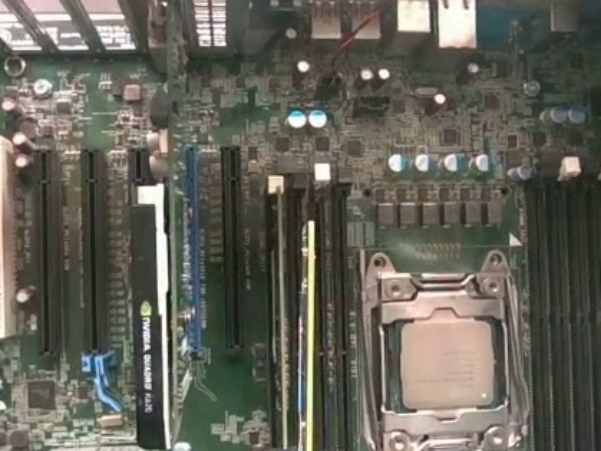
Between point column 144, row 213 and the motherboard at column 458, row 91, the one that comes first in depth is point column 144, row 213.
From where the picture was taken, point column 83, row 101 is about 25.5 centimetres away.
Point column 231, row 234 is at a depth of 25.0 centimetres.
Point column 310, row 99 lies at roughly 26.8 centimetres from the camera.
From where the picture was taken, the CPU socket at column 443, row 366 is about 25.9 centimetres away.
